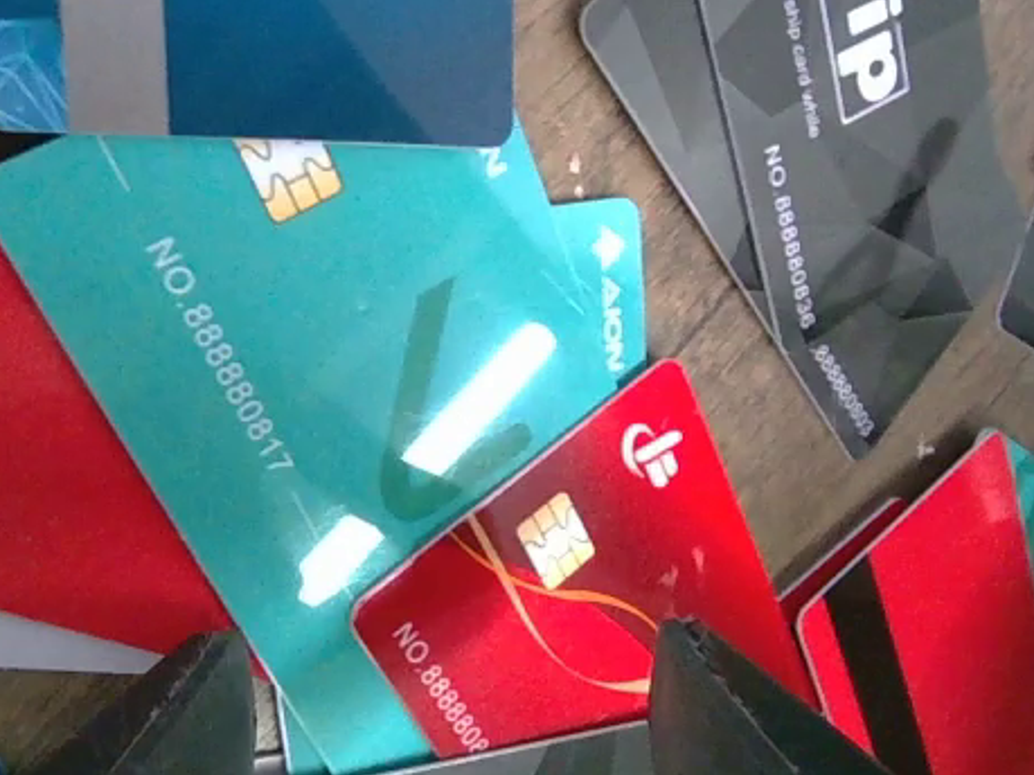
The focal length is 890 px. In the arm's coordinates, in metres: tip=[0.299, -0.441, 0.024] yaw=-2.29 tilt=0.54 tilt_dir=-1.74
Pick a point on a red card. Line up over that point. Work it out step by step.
Red card: pixel (512, 634)
Going straight down, the gripper lands at: (417, 644)
Offset right in the image ≈ 0.013 m
Offset up in the image ≈ -0.002 m
Image right, in the arm's axes = (cos(yaw), sin(yaw)) = (cos(-2.29), sin(-2.29)) = (-0.659, -0.752)
Image up, in the arm's axes = (-sin(yaw), cos(yaw)) = (0.752, -0.659)
Move = offset right · image right + offset up · image up = 0.013 · (-0.659, -0.752) + (-0.002) · (0.752, -0.659) = (-0.010, -0.008) m
Goal = tip + move = (0.299, -0.441) + (-0.010, -0.008) = (0.289, -0.449) m
Distance to move = √((-0.010)² + (-0.008)²) = 0.013 m
Lined up to begin with (within 0.02 m)? 0.013 < 0.02, so yes
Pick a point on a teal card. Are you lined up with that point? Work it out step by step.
Teal card: pixel (327, 341)
Going straight down, the gripper lands at: (417, 644)
Offset right in the image ≈ -0.010 m
Offset up in the image ≈ 0.037 m
Image right, in the arm's axes = (cos(yaw), sin(yaw)) = (cos(-2.29), sin(-2.29)) = (-0.659, -0.752)
Image up, in the arm's axes = (-sin(yaw), cos(yaw)) = (0.752, -0.659)
Move = offset right · image right + offset up · image up = -0.010 · (-0.659, -0.752) + 0.037 · (0.752, -0.659) = (0.034, -0.017) m
Goal = tip + move = (0.299, -0.441) + (0.034, -0.017) = (0.333, -0.458) m
Distance to move = √(0.034² + (-0.017)²) = 0.038 m
Lined up (within 0.02 m)? 0.038 ≥ 0.02, so no
